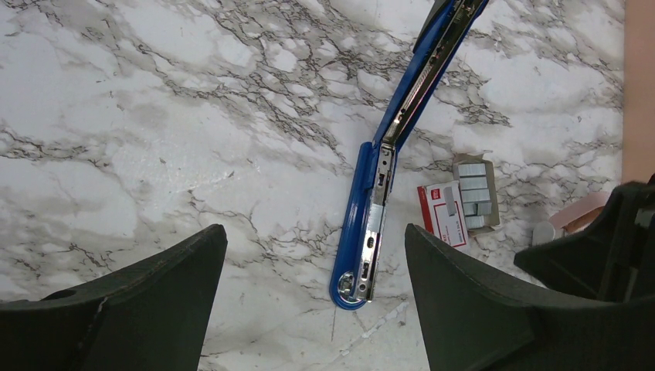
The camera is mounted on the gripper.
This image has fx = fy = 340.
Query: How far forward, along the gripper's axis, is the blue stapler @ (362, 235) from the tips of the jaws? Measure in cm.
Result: Looks like 7.2cm.
